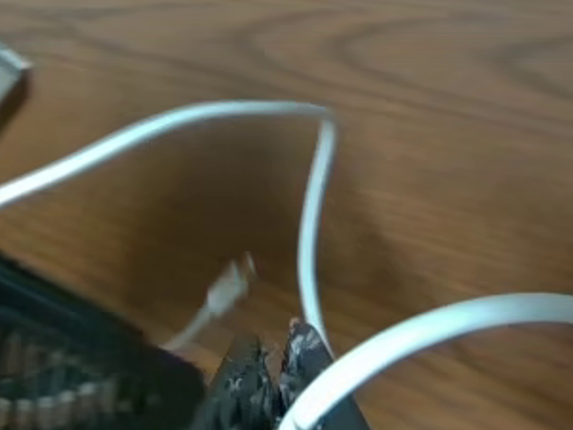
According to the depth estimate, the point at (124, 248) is thirty-nine centimetres from the camera.
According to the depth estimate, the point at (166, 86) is forty-seven centimetres from the camera.
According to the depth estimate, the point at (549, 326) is thirty centimetres from the camera.
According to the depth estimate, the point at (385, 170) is thirty-seven centimetres from the camera.
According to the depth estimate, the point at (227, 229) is thirty-eight centimetres from the camera.
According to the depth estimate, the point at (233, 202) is thirty-nine centimetres from the camera.
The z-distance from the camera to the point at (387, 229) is thirty-five centimetres.
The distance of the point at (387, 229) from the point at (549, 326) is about nine centimetres.
